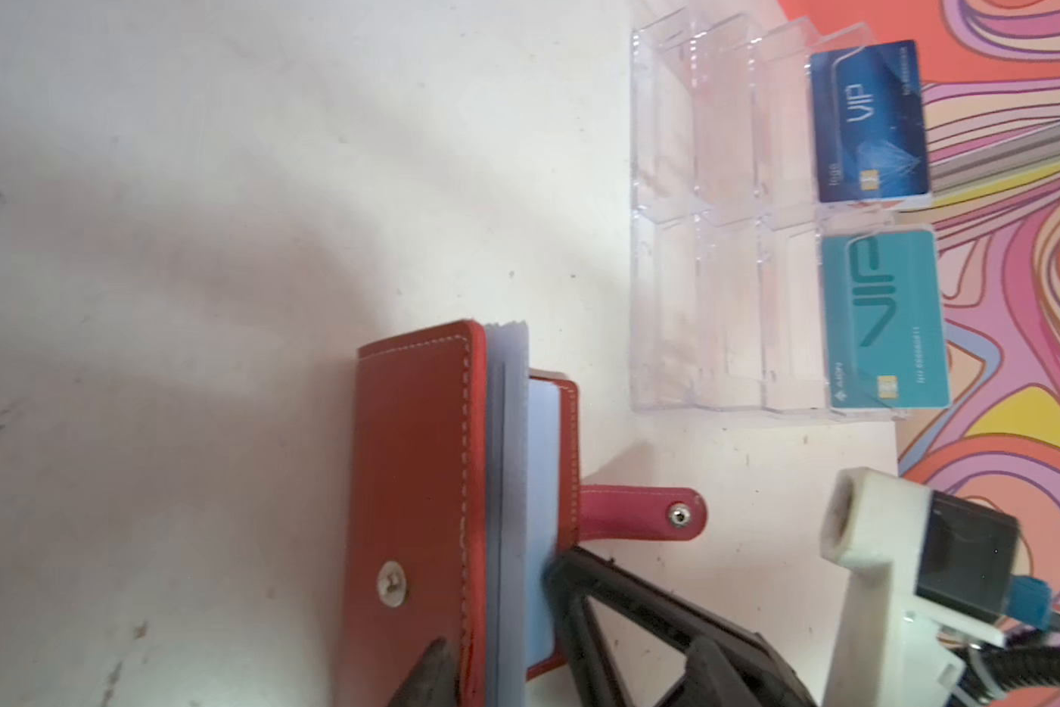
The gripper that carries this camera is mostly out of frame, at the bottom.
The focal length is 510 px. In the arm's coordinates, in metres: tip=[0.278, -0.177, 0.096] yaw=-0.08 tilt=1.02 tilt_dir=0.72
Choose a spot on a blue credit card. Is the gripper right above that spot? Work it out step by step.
Blue credit card: at (868, 115)
Going straight down, the gripper lands at: (491, 648)
Offset right in the picture ≈ 0.214 m
Offset up in the picture ≈ 0.218 m
Picture right, in the arm's axes = (cos(yaw), sin(yaw)) = (cos(-0.08), sin(-0.08)) = (0.997, -0.080)
Picture up, in the arm's axes = (-sin(yaw), cos(yaw)) = (0.080, 0.997)
Move = offset right × picture right + offset up × picture up = 0.214 × (0.997, -0.080) + 0.218 × (0.080, 0.997) = (0.231, 0.200) m
New position = tip + move = (0.278, -0.177) + (0.231, 0.200) = (0.509, 0.023) m
Length of the move = √(0.231² + 0.200²) = 0.306 m
Lined up (within 0.02 m)? 0.306 ≥ 0.02, so no
